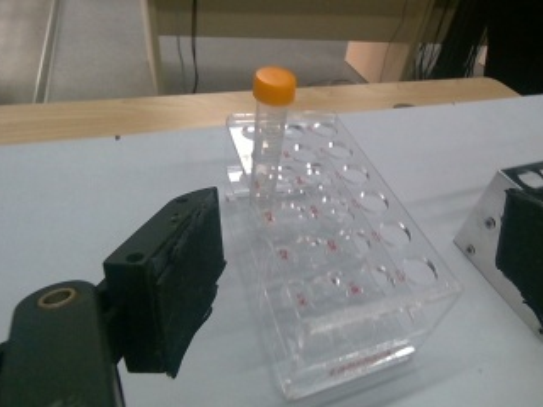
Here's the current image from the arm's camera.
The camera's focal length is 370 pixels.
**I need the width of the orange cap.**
Probably around 1.9 centimeters.

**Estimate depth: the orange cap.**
17.8 centimeters, roughly.

